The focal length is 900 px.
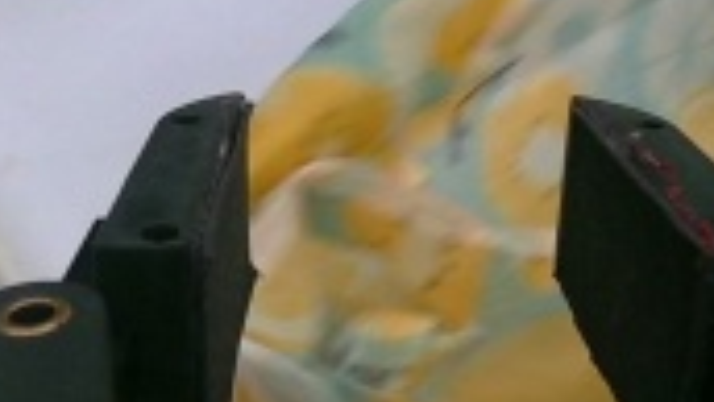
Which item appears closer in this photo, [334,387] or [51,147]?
[334,387]

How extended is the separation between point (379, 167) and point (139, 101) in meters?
0.155

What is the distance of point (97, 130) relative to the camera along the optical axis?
289 millimetres

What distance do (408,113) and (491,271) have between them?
43 mm

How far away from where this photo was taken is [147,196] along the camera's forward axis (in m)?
0.082

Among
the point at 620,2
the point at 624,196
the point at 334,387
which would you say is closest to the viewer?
the point at 624,196

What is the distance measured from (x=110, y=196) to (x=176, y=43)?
0.087 m

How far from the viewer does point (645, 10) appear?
0.732ft

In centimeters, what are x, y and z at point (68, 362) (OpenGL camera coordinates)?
(-2.0, -1.1, -6.4)

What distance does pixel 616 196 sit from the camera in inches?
3.57

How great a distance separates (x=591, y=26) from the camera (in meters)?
0.213

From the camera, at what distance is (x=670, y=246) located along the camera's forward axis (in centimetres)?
8.0

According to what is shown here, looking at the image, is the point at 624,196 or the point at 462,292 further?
the point at 462,292

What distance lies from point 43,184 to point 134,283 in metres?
0.208

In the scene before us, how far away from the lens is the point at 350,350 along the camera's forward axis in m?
0.140

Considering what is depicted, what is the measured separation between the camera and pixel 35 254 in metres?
0.247

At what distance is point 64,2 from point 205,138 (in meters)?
0.280

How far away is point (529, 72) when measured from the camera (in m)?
0.203

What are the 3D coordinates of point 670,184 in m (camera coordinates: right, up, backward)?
(0.029, 0.002, -0.084)

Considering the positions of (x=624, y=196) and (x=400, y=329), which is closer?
(x=624, y=196)

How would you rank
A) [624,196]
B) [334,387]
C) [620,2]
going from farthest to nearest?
[620,2] → [334,387] → [624,196]

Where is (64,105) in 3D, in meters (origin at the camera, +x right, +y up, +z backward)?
(-0.099, 0.032, -0.298)

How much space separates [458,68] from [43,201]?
0.139m
